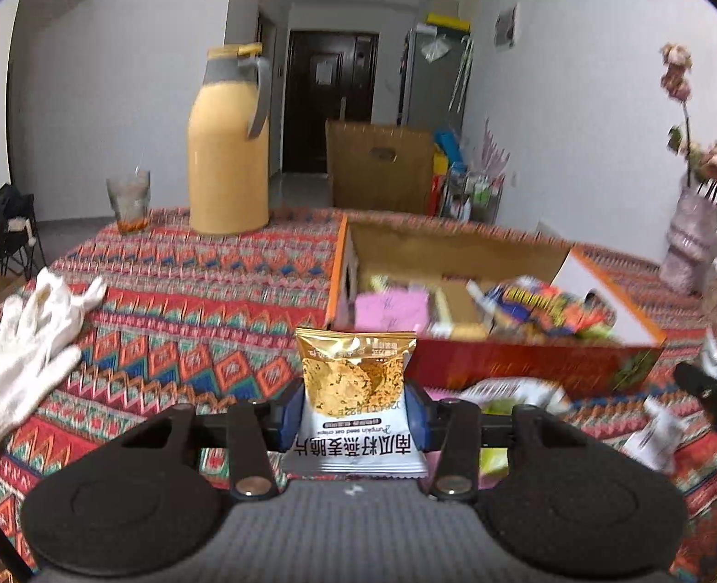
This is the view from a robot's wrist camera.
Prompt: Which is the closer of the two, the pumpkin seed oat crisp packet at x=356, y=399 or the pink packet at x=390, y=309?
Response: The pumpkin seed oat crisp packet is nearer the lens.

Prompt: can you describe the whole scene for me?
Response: a black gripper is holding a small gold and white snack packet over a table covered with a colorful patterned cloth. behind it there's an open box with snacks inside, plus a yellow jug, a glass and some white gloves on the table. further back you can see white walls, a cardboard box and a dark door.

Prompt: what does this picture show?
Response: a robot-style gripper holding a snack packet above a patterned tablecloth, with an open box of snacks and a yellow jug behind it.

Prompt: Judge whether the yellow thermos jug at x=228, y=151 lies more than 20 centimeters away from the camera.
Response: yes

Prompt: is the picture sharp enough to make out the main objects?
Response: yes, the main objects are easy to make out, though the image is a bit soft and grainy.

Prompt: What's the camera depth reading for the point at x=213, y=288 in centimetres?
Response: The camera is 38.0 centimeters from the point at x=213, y=288.

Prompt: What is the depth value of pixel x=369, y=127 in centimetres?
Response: Looks like 109.9 centimeters.

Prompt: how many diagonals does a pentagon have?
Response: a pentagon has five diagonals.

